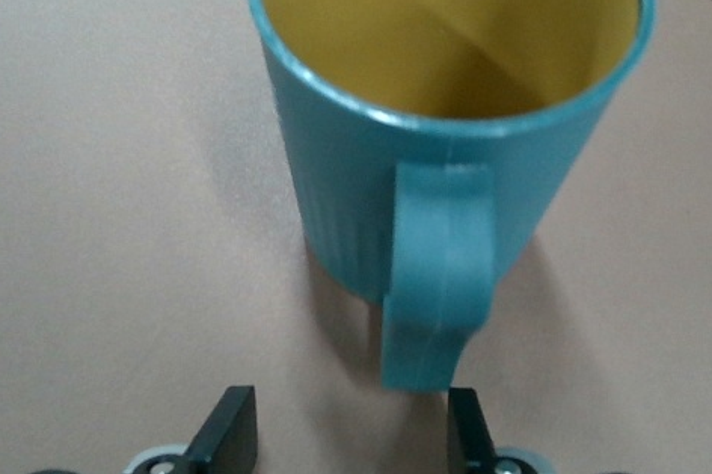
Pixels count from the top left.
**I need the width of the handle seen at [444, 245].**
1.7cm.

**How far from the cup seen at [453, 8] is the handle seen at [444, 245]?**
9.0cm.

